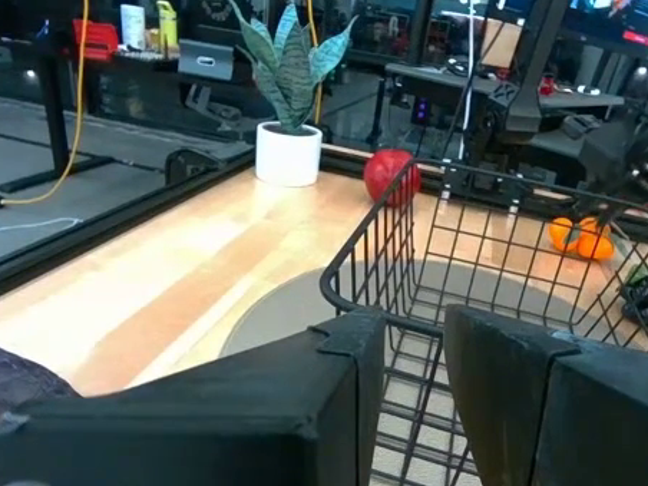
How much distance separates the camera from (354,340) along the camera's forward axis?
72 millimetres

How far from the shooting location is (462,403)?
0.09 metres

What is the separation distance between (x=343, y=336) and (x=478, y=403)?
27mm

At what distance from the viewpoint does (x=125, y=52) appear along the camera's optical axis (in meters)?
2.22

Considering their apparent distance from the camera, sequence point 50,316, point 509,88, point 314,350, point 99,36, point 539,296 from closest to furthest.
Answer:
point 314,350, point 50,316, point 539,296, point 509,88, point 99,36

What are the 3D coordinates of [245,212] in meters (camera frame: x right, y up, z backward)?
(-0.094, 0.037, -0.585)

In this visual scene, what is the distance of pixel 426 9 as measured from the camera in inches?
45.58

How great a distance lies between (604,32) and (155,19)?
2176mm

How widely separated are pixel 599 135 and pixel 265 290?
38.3 centimetres

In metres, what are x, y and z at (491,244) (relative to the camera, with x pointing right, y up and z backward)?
(0.215, -0.002, -0.578)

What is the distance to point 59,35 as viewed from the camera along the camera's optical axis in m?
2.09

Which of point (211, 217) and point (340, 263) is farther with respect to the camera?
point (211, 217)

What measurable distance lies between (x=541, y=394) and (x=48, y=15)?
2.52 meters

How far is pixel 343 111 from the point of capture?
348.4cm

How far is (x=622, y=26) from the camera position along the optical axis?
115.8 centimetres

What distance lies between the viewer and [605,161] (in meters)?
0.46

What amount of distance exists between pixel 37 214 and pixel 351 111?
6.835ft

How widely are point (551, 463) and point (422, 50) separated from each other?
128.3 centimetres

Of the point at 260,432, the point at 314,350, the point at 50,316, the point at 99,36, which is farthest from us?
the point at 99,36

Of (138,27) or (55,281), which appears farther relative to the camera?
(138,27)

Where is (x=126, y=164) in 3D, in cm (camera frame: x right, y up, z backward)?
(-128.4, 51.7, -319.9)

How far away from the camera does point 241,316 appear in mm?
380

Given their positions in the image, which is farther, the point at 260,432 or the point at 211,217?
the point at 211,217
